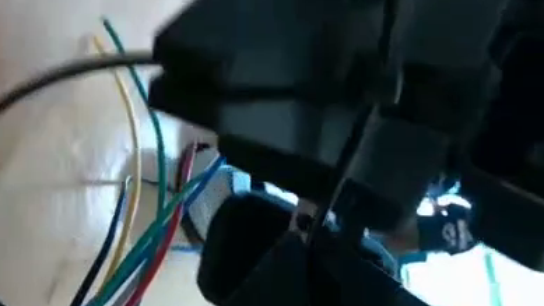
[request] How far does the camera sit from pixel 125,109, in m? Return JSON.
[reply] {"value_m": 0.200}
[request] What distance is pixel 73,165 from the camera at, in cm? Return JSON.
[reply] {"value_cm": 16.5}
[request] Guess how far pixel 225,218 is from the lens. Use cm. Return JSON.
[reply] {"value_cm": 17.6}
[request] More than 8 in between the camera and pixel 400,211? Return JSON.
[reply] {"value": false}
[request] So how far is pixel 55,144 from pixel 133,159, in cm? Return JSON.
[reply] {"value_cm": 4.6}
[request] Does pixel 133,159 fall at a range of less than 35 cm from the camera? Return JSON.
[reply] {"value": true}
